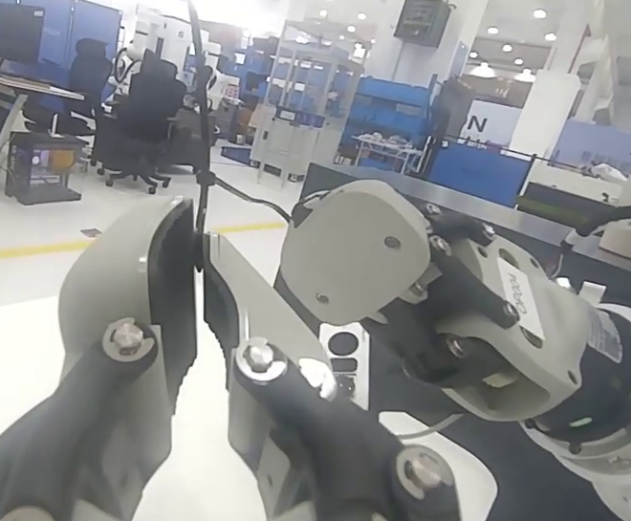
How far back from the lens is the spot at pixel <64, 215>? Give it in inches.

108.0 in

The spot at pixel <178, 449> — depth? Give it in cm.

46.4 cm

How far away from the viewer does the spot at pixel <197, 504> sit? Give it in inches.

16.2 in

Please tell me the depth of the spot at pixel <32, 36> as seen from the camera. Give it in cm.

238.0 cm

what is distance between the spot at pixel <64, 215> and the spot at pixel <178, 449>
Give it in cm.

276.8 cm

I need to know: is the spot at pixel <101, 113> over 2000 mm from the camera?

Yep

